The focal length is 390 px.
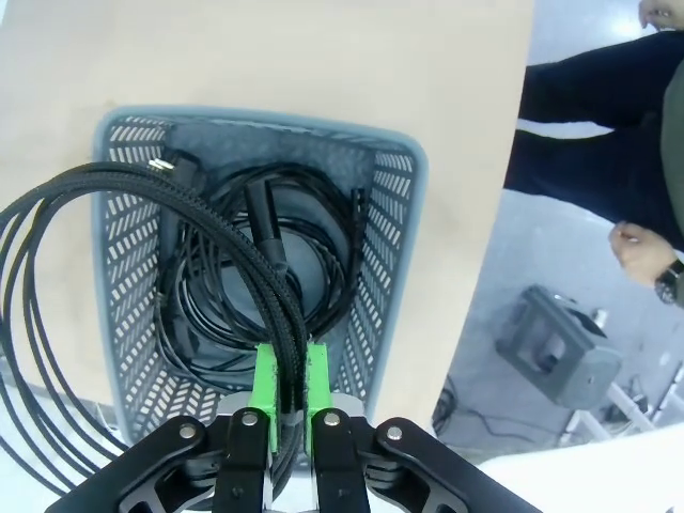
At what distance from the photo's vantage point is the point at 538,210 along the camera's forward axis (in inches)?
51.01

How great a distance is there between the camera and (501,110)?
1.151ft

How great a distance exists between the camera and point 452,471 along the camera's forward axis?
3.23 inches

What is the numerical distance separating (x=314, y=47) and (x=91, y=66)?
0.744 ft

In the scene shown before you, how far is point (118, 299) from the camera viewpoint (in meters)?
0.277

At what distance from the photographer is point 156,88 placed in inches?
12.35

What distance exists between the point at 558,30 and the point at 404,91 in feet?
3.993

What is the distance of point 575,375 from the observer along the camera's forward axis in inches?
42.98

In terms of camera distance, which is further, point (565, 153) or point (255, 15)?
point (565, 153)

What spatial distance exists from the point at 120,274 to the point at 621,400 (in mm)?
1698

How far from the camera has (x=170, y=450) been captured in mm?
84

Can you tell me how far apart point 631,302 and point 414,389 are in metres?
1.646

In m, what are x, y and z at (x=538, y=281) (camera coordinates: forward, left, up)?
(1.393, -0.763, -0.060)

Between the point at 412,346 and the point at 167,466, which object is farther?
the point at 412,346

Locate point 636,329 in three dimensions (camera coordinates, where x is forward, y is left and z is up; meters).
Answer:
(1.551, -1.481, -0.320)

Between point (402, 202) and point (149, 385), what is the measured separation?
0.310 metres

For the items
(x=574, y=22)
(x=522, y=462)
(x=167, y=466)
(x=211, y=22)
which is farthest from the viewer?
(x=574, y=22)

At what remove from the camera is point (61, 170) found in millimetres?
327

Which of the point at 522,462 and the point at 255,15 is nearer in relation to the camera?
the point at 255,15

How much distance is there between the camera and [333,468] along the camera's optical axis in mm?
83

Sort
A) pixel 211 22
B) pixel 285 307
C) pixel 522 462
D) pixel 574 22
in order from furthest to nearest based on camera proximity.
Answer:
pixel 574 22
pixel 522 462
pixel 211 22
pixel 285 307

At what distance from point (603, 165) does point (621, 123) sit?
0.416 feet

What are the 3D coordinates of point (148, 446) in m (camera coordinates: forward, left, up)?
(0.084, 0.050, -0.046)
